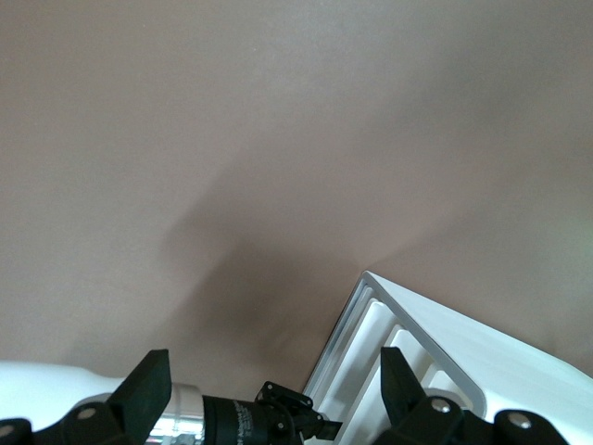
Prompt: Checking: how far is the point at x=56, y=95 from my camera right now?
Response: Looking through the camera, the point at x=56, y=95 is about 41.9 cm away.

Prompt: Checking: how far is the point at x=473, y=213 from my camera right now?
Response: Looking through the camera, the point at x=473, y=213 is about 49.1 cm away.

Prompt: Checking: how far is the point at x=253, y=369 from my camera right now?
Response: Looking through the camera, the point at x=253, y=369 is about 50.3 cm away.

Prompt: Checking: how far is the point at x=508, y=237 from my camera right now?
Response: Looking through the camera, the point at x=508, y=237 is about 50.3 cm away.

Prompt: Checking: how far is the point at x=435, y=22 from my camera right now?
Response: Looking through the camera, the point at x=435, y=22 is about 44.1 cm away.

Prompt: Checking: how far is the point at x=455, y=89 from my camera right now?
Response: Looking through the camera, the point at x=455, y=89 is about 45.8 cm away.

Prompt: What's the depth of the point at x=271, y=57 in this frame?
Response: Measured from the camera, the point at x=271, y=57 is 43.2 cm away.

